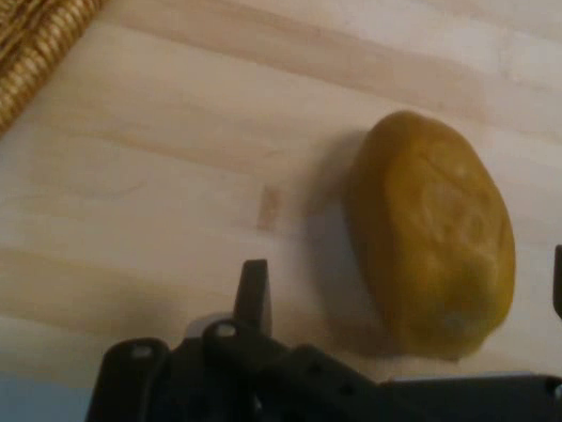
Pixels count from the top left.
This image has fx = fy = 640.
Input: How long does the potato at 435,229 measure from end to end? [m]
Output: Around 0.091 m, longest side.
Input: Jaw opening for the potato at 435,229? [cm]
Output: That'd be about 5.6 cm.
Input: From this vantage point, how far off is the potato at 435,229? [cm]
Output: It's about 21.6 cm away.
